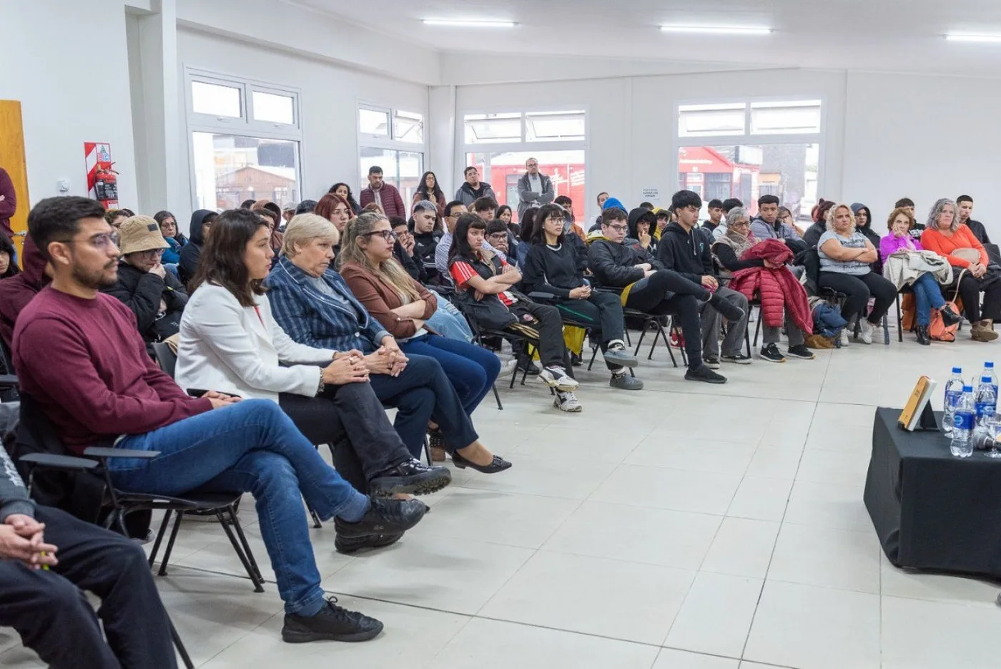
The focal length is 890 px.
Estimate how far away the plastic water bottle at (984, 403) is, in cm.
302.1
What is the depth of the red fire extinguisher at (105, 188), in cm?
677.7
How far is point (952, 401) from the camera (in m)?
3.27
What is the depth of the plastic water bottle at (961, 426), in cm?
277.0
